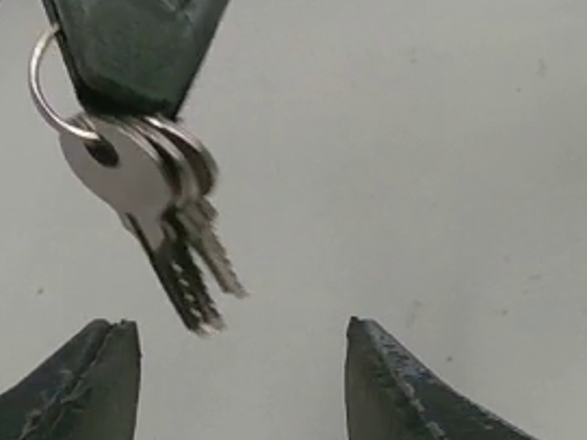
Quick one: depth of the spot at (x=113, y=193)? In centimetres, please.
The spot at (x=113, y=193) sits about 11.7 cm away.
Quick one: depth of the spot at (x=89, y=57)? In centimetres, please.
The spot at (x=89, y=57) sits about 10.8 cm away.
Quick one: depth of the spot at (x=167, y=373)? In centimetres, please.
The spot at (x=167, y=373) sits about 53.2 cm away.
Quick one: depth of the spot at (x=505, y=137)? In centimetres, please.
The spot at (x=505, y=137) sits about 57.6 cm away.
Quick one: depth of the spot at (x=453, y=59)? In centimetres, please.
The spot at (x=453, y=59) sits about 63.3 cm away.
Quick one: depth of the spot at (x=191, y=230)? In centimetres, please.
The spot at (x=191, y=230) sits about 12.0 cm away.
